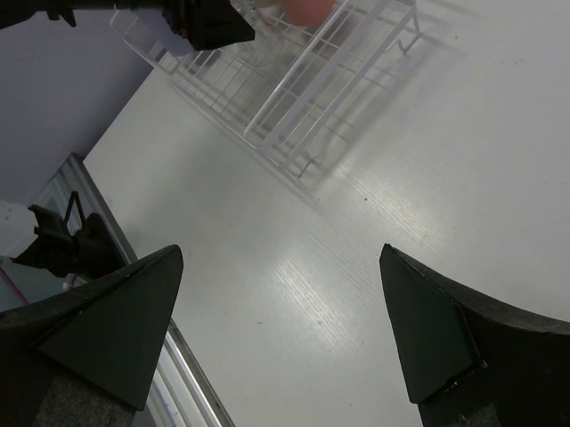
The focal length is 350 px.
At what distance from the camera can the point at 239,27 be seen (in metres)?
0.425

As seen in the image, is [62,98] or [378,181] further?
[62,98]

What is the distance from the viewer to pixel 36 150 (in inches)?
28.42

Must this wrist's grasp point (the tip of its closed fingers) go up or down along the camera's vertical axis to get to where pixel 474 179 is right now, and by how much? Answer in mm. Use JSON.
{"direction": "up", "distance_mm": 55}

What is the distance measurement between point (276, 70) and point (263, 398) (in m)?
0.480

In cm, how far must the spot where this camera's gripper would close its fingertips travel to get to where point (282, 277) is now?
31.9

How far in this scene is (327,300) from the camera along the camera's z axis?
0.425 metres

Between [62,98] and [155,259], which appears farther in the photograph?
[62,98]

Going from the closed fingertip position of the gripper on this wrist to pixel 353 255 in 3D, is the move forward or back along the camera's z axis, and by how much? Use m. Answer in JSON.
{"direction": "forward", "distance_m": 0.277}

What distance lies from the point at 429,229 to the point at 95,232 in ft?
1.887

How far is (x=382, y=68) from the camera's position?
479mm

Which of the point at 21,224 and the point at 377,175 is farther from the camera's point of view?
the point at 21,224

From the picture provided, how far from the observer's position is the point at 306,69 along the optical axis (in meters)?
0.538

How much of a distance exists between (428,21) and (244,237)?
1.279ft

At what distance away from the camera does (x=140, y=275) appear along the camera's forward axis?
4.33 inches

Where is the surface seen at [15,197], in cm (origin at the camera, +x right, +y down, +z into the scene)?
(-60.2, -3.2, 75.3)

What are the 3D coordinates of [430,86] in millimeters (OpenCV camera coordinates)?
(175, -158, 440)

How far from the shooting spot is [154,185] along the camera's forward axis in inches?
24.61

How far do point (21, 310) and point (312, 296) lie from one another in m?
0.374

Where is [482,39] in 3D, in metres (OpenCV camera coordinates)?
(0.235, -0.212, 0.427)

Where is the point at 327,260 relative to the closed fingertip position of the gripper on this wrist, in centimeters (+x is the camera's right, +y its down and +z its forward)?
(5.0, 4.2, 29.0)

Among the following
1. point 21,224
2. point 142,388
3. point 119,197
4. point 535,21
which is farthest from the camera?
point 119,197

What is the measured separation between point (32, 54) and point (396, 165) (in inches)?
26.01

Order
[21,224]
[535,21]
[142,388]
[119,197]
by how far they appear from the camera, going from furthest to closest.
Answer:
[119,197] → [21,224] → [535,21] → [142,388]

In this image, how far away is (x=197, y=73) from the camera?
655mm

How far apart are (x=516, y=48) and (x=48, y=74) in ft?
2.508

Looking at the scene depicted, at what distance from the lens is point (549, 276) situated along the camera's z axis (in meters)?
0.333
